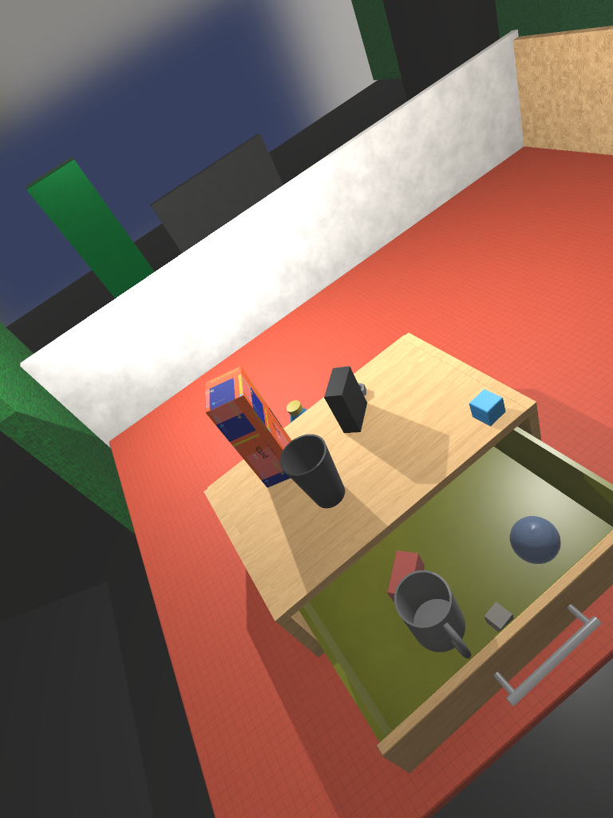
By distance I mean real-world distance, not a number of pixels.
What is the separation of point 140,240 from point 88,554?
3.469 m

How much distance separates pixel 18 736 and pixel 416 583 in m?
1.650

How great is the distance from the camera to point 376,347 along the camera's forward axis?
47.76 inches

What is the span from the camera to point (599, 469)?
30.96 inches

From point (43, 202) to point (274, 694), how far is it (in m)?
3.559

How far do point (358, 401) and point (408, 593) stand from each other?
0.314 m

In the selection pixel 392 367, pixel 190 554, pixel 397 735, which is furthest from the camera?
pixel 190 554

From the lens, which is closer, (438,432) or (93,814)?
(438,432)

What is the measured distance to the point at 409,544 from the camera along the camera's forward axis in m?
0.810

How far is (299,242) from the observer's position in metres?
1.391

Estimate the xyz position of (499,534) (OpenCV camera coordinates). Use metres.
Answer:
(0.301, 0.196, 0.760)

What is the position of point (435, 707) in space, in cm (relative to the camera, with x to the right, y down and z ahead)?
(14.3, 33.2, 54.2)

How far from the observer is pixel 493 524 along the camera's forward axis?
0.775 m

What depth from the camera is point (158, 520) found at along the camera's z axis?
1119mm

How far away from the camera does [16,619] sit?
1.960m

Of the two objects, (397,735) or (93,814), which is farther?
(93,814)

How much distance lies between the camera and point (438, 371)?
0.852 m
